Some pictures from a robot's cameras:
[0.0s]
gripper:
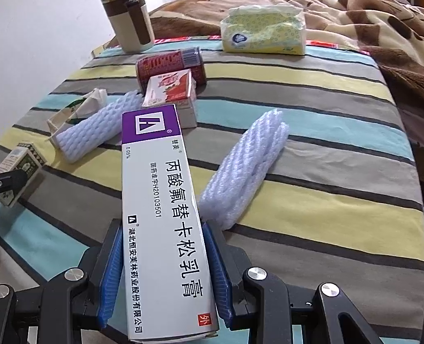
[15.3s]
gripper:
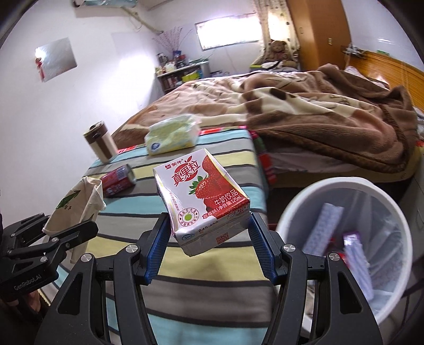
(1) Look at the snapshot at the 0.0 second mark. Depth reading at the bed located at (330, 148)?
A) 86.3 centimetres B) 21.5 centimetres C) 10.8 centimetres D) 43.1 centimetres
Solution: B
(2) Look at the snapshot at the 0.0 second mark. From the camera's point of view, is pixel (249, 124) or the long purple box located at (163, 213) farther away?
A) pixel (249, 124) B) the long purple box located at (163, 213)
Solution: A
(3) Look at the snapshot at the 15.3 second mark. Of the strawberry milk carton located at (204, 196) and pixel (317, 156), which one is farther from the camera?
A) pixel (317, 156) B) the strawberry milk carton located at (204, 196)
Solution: A
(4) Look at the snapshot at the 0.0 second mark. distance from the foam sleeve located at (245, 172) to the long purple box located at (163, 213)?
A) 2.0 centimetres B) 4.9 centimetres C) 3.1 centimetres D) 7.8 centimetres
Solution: D
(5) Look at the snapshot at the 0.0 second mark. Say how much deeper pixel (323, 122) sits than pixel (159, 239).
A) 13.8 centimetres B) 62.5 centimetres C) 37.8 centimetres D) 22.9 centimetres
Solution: A
